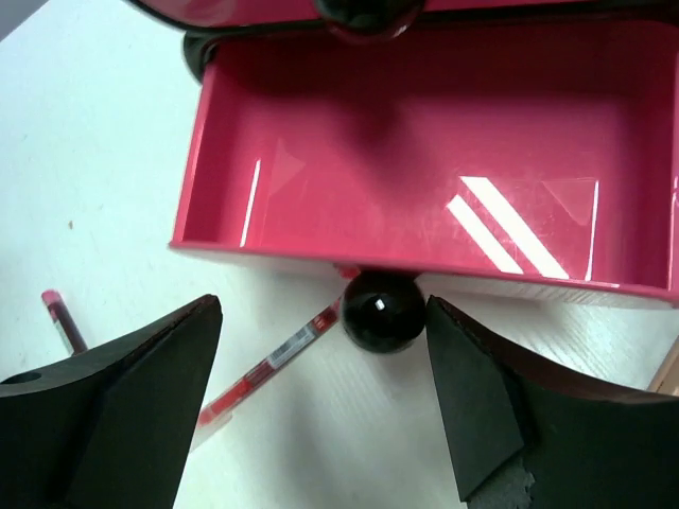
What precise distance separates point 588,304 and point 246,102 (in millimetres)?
191

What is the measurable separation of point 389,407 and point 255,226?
0.12 meters

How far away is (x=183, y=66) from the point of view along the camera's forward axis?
0.33 metres

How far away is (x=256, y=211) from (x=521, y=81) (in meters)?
0.12

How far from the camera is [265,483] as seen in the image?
8.94 inches

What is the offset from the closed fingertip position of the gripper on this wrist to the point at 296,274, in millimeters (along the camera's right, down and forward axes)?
(-20, -8, 104)

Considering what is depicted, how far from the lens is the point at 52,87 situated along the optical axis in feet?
1.22

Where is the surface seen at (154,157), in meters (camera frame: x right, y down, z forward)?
(-0.141, -0.078, 0.313)

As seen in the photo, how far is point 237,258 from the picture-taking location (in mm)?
170

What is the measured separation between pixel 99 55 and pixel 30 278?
0.20 meters

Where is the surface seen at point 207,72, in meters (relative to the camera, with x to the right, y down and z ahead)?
(-0.056, -0.080, 0.174)

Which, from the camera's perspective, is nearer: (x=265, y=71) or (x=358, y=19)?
(x=358, y=19)

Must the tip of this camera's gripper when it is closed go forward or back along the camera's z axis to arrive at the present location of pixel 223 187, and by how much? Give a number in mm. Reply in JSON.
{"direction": "forward", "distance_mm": 35}

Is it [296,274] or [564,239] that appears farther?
[296,274]

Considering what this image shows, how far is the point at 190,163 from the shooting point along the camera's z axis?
0.566ft

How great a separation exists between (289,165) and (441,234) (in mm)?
75

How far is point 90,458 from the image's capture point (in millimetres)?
73

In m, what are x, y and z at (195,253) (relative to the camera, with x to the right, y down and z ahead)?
(-0.060, -0.003, 0.173)

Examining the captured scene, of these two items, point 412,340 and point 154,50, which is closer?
point 412,340

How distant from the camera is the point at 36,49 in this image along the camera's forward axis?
39.4 cm

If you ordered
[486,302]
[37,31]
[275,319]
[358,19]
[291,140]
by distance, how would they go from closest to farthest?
1. [358,19]
2. [291,140]
3. [486,302]
4. [275,319]
5. [37,31]

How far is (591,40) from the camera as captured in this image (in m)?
0.15

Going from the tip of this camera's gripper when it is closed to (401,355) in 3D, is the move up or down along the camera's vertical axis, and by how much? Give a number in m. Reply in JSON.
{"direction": "down", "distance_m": 0.035}

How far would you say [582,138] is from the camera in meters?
0.15

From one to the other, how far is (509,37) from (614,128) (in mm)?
54

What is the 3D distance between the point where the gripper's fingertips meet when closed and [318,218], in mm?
45

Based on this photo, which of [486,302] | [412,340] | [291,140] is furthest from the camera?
[486,302]
